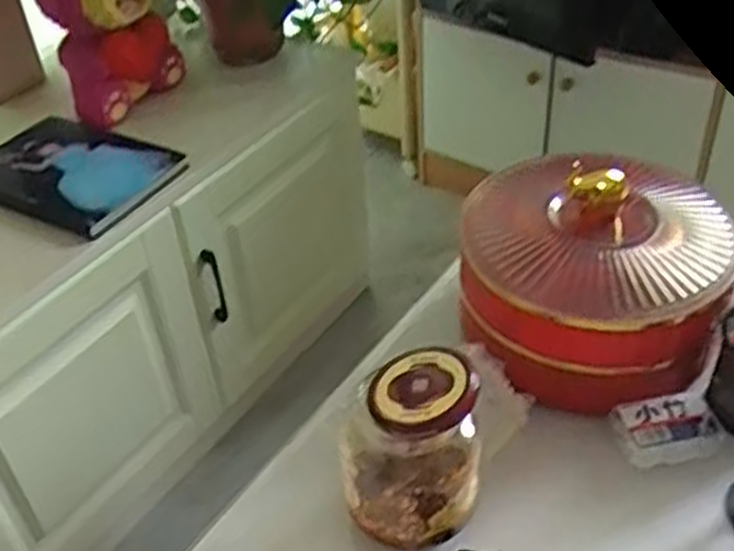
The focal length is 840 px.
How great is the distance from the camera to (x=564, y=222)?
0.77 metres

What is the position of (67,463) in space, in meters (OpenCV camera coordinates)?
(-0.381, 0.240, 1.077)

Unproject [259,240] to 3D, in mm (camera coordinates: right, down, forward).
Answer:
(-157, -51, 1225)

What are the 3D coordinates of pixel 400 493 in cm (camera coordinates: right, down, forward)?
(2.5, 16.6, 64.3)

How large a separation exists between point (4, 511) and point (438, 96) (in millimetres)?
1176

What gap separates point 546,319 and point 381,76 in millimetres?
1231

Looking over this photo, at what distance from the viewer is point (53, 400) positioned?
1.01m

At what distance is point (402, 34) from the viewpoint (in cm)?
170.7

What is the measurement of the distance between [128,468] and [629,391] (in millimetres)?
727

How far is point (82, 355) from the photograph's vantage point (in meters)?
1.02

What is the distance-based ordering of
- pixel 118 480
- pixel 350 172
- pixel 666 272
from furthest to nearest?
1. pixel 350 172
2. pixel 118 480
3. pixel 666 272

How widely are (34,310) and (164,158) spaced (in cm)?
23.4

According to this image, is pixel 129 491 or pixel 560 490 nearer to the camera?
pixel 560 490

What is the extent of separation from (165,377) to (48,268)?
28.1 cm

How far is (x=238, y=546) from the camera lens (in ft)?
2.28

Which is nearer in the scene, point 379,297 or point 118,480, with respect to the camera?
point 118,480

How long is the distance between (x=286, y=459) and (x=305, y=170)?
1.938 feet

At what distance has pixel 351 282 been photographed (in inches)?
57.22

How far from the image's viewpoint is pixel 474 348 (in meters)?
0.76

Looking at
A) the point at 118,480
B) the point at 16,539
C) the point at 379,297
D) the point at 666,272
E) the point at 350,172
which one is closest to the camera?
the point at 666,272

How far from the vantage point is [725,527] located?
68.5 cm

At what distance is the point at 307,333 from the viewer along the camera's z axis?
1427 millimetres

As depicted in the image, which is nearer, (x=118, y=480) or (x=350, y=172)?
(x=118, y=480)
